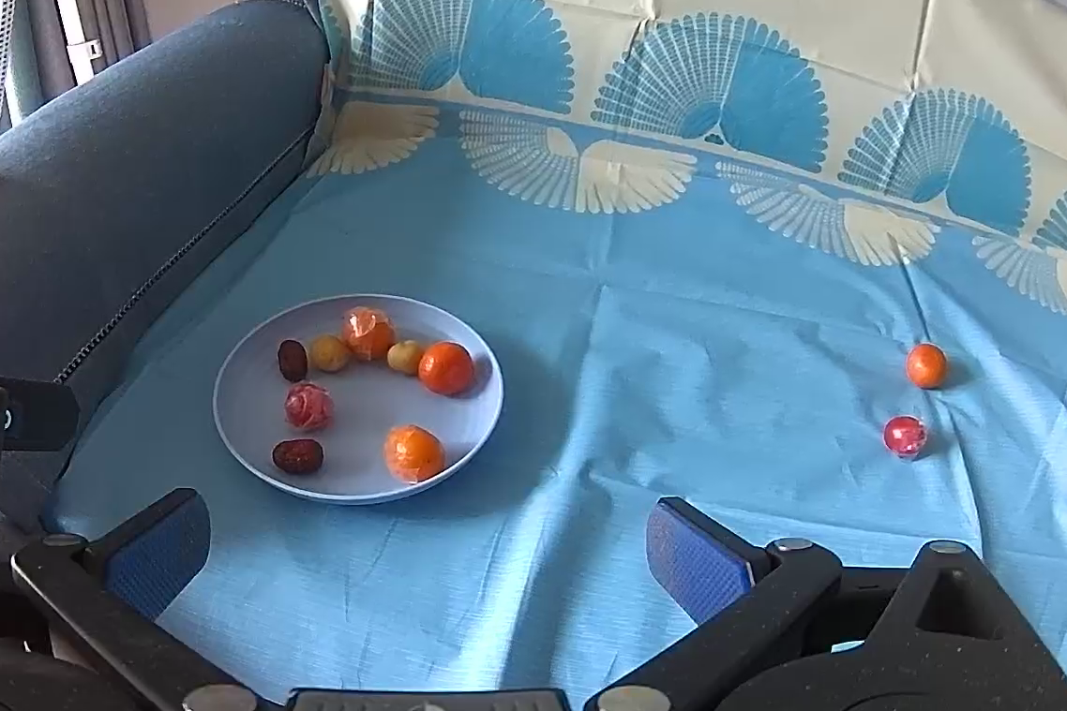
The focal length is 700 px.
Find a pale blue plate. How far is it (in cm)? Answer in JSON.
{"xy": [375, 399], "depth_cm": 48.6}
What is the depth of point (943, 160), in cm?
63.0
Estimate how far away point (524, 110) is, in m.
0.763
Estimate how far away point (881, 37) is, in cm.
59.7
